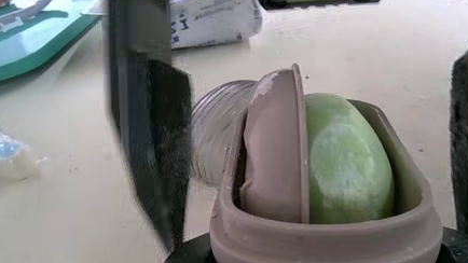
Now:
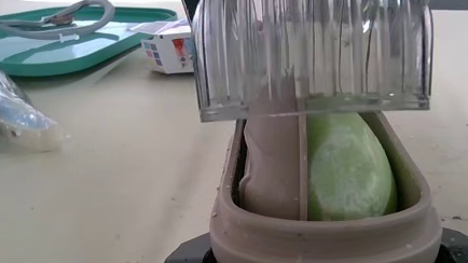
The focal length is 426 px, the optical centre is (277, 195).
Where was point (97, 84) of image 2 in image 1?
[60, 79]
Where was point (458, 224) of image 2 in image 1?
out of view
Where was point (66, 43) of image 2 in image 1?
[10, 32]
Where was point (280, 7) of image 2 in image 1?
moved
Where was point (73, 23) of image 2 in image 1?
[12, 3]
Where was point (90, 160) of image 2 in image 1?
[76, 182]
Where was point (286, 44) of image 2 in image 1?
moved
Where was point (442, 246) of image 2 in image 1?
on the gripper
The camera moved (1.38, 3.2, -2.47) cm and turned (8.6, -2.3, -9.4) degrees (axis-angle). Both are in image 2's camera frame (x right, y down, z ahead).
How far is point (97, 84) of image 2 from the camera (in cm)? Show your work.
Match in image 1: (60, 79)
Lens distortion: small
With the camera's turn undone = (60, 79) rotated by (-8.6, 2.3, 9.4) degrees = (103, 116)
Parallax in y = 116 - 84 = 32 px
Pixels from centre = 116 - 195 = -79 px
Depth = (focal length × move down - pixels from centre × move ahead) / parallax = (426 × 3.2 - (-79) × (-2.47)) / 32 = (1363.2 - 195.13) / 32 = 1168.07 / 32 = 36.5 cm
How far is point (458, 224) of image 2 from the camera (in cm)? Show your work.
Match in image 1: out of view, so can't triangulate
Depth by eye ≈ 20.2 cm
